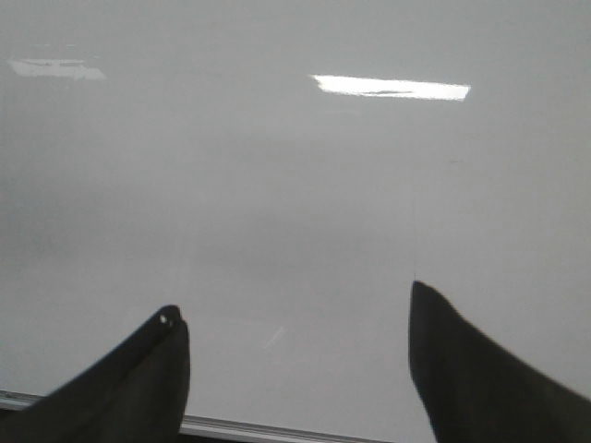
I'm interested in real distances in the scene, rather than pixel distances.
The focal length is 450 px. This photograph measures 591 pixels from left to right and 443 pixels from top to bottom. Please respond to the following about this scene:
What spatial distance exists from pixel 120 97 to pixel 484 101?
278mm

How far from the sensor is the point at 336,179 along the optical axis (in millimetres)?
356

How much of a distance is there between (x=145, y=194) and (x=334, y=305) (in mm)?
181

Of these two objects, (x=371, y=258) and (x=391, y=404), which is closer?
(x=371, y=258)

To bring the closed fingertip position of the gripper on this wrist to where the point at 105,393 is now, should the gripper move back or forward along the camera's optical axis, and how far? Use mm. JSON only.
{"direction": "back", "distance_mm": 41}

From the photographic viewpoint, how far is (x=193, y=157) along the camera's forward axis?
14.36 inches

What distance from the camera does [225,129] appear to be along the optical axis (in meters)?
0.358

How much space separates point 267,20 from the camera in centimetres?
34.1

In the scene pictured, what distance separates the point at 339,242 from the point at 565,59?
0.685 ft

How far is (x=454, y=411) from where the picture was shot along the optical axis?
90mm

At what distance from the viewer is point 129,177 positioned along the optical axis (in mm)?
374

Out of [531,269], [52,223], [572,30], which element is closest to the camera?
[572,30]

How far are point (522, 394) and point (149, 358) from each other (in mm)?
66

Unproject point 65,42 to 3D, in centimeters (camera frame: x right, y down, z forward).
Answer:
(-17.8, -13.2, 35.9)

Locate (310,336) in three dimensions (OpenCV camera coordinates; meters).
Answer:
(0.015, 0.106, 0.386)

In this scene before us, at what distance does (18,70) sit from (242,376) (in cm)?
31.4

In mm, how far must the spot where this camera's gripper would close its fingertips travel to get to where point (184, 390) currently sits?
32

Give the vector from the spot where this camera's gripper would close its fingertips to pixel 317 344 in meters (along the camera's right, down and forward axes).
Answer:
(0.018, 0.082, 0.270)

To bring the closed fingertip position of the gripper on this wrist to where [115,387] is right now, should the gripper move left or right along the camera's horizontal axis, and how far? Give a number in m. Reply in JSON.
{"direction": "left", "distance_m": 0.033}

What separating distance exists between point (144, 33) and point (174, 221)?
147 mm

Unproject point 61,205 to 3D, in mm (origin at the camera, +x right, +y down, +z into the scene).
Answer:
(-194, -5, 385)

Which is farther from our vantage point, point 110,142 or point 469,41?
point 110,142

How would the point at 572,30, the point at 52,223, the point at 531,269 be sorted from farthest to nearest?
the point at 52,223 > the point at 531,269 > the point at 572,30

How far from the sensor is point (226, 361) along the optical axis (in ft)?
1.312

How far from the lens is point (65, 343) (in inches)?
16.27

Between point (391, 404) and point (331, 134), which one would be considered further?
point (391, 404)

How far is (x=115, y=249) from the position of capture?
0.388 m
